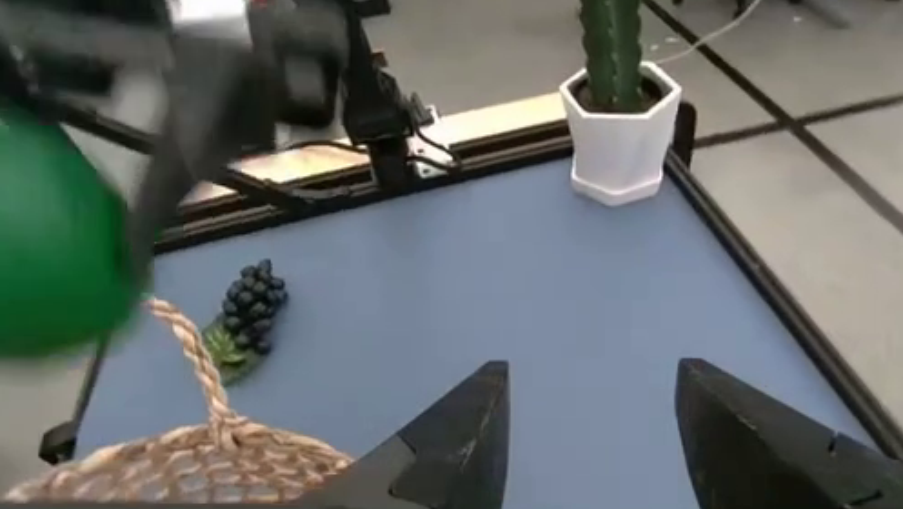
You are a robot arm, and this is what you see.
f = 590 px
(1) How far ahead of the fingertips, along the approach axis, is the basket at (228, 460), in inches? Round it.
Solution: 9
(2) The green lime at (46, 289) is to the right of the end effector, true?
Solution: no
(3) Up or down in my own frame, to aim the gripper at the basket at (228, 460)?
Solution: down
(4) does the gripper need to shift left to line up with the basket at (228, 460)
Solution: yes
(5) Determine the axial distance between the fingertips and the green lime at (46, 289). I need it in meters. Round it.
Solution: 0.04
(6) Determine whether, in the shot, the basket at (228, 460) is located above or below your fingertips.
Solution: below
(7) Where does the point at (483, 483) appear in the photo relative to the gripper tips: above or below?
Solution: below
